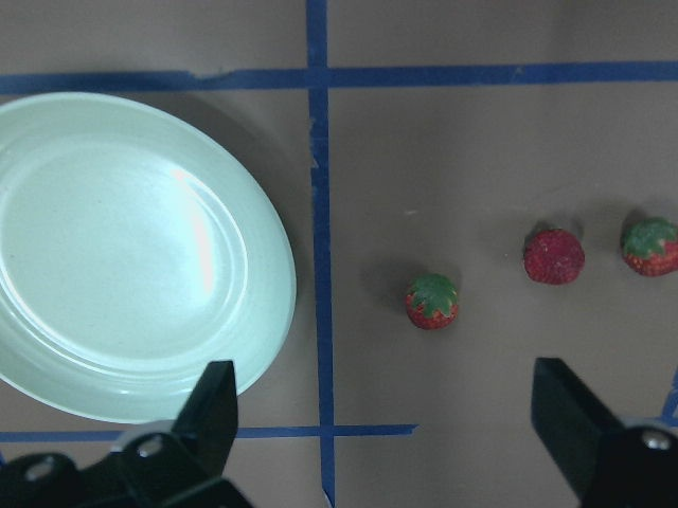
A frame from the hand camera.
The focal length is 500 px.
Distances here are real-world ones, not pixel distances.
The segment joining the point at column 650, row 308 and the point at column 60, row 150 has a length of 349 millimeters.
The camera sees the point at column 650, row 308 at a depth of 307 millimeters.
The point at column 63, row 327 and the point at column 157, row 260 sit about 76 millimeters from each other.
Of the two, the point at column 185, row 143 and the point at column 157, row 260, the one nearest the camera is the point at column 185, row 143.
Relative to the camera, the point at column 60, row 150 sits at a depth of 249 millimeters.
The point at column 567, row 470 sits 121 millimeters from the camera.
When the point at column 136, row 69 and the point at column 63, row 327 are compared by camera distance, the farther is the point at column 63, row 327.
